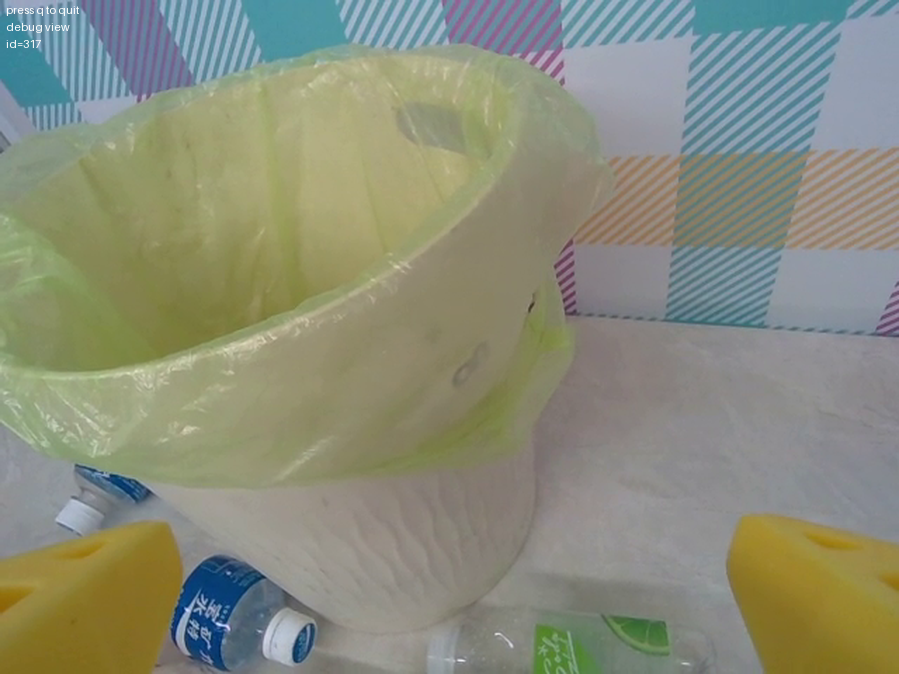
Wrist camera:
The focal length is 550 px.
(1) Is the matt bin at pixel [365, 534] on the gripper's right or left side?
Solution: left
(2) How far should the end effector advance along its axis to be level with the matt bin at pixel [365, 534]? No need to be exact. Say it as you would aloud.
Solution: thirteen centimetres
